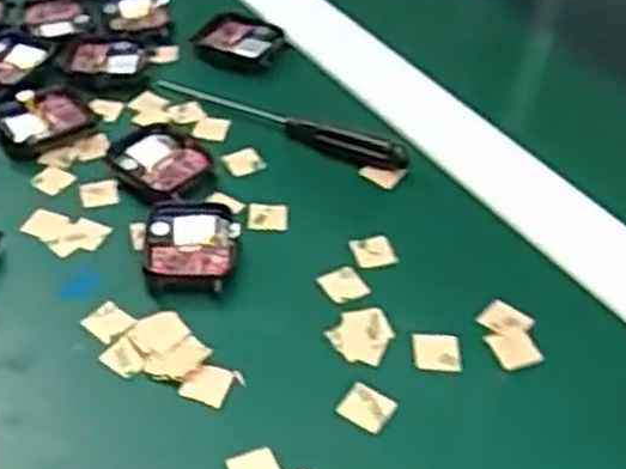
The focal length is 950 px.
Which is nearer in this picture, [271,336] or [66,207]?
[271,336]

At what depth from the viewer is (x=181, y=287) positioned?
36.8 centimetres

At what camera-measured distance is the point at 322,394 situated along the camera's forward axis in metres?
0.342

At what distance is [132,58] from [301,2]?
11.8 centimetres

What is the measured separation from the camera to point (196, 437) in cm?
32.7

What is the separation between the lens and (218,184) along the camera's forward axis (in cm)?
41.7

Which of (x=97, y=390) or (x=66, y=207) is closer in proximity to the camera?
(x=97, y=390)

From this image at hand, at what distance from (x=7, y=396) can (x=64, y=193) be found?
0.109m

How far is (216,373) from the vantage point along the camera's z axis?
0.343m

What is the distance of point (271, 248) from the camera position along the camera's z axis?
1.296 feet

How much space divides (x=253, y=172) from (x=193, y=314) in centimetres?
9.1

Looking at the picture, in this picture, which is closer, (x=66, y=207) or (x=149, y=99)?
(x=66, y=207)

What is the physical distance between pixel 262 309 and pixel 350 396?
0.166 feet

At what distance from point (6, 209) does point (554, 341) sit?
0.228m

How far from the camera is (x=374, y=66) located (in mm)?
511

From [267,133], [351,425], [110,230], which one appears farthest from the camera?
[267,133]

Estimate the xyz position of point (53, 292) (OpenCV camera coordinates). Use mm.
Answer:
(-102, 23, 366)

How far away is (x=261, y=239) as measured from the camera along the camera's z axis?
0.397 metres

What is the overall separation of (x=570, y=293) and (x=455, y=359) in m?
0.060

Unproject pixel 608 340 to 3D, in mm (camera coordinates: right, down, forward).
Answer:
(108, 38, 372)

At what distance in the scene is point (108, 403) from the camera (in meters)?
0.334

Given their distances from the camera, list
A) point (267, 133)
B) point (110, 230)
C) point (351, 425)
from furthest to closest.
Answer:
point (267, 133) → point (110, 230) → point (351, 425)

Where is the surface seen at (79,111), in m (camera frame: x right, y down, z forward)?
(-0.112, -0.058, 0.439)
